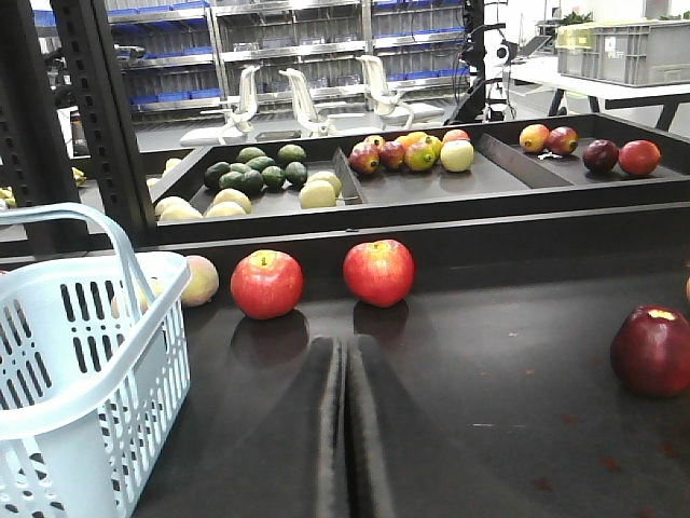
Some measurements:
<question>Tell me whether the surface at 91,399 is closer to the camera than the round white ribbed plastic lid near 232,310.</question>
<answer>I'd need a view that shows the round white ribbed plastic lid, and this one doesn't.</answer>
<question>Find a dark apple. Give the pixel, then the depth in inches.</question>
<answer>652,350, 19 inches</answer>
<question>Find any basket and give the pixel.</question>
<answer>76,368</answer>
